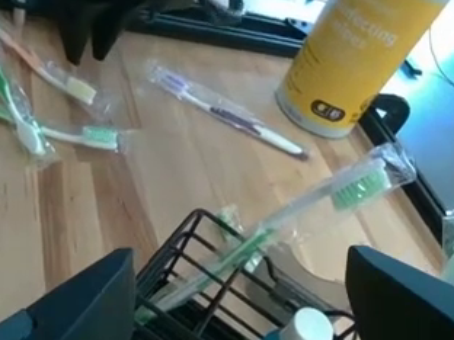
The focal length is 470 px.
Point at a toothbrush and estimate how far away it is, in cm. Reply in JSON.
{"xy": [173, 83], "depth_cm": 51.9}
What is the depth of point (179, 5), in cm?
36.7
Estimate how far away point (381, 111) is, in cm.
61.1
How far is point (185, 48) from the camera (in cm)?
58.2
